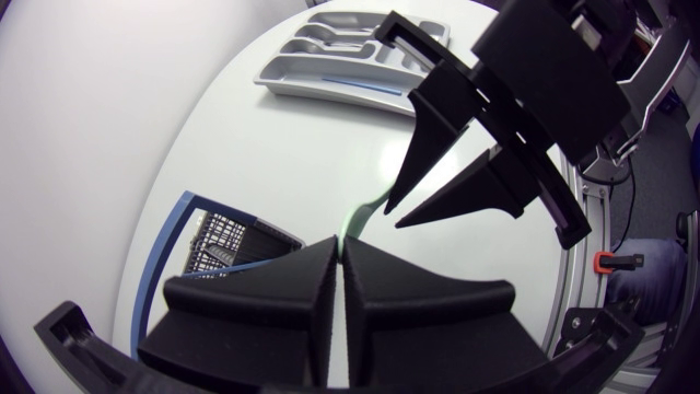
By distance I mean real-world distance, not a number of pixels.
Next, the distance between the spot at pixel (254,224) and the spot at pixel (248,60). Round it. about 58 cm
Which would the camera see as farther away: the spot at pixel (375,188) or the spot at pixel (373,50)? the spot at pixel (373,50)
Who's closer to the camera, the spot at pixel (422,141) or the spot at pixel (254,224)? the spot at pixel (422,141)
